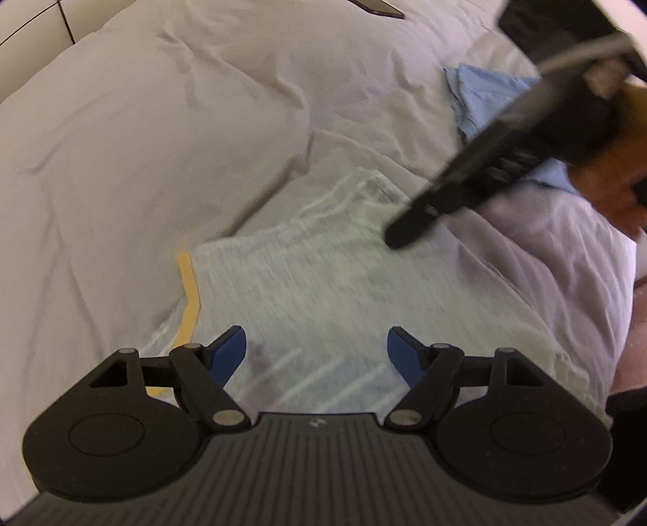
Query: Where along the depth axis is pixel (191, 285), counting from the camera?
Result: It's about 18.5 centimeters away.
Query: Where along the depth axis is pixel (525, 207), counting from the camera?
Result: It's about 23.3 centimeters away.
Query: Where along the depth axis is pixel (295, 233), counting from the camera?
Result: It's about 20.2 centimeters away.
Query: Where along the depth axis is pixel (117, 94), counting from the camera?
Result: It's about 31.7 centimeters away.
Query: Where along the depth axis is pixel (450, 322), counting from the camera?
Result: It's about 16.6 centimeters away.
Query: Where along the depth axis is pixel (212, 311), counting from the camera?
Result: It's about 17.9 centimeters away.
